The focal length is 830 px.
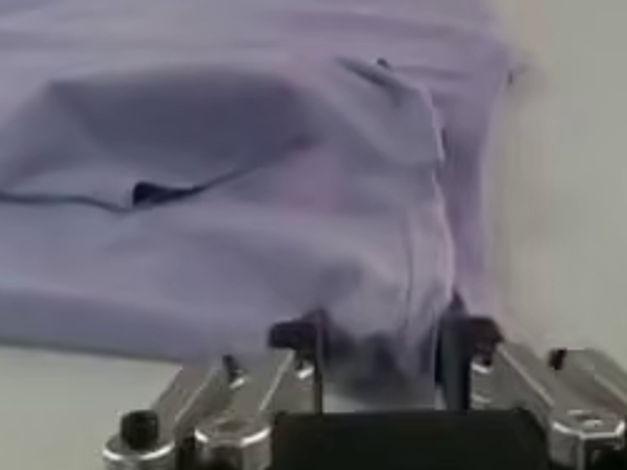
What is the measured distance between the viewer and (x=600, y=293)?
25.2 centimetres

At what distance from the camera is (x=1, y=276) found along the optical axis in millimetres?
276

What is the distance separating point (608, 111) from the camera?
0.324 m

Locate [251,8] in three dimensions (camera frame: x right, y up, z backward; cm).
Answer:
(-3.2, 11.6, -41.7)

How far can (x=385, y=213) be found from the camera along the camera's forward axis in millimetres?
277

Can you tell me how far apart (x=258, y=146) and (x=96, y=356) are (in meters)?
0.098

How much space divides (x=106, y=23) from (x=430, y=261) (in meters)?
0.238

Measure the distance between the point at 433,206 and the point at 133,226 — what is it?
0.105 meters

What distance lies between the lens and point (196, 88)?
309 mm

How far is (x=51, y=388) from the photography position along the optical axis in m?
0.249

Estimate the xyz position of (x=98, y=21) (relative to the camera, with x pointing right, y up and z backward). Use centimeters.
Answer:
(-10.9, 11.0, -42.2)

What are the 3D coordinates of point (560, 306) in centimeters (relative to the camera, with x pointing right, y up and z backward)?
(7.5, -2.1, -25.0)

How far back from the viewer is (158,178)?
31.0 cm

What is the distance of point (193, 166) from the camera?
12.29 inches

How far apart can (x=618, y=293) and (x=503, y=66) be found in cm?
13.6

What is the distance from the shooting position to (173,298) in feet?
0.883
